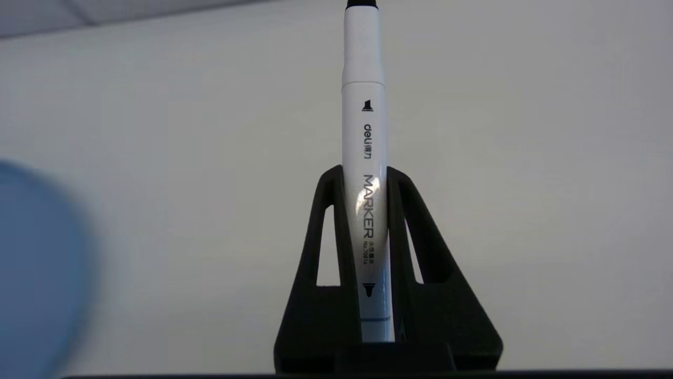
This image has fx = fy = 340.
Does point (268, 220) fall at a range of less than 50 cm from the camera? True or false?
true

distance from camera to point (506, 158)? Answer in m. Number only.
0.273

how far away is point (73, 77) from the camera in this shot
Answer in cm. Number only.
31.6

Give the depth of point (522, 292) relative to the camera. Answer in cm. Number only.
24.7

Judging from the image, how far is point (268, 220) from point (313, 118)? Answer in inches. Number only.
3.8

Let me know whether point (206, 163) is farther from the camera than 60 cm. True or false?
false

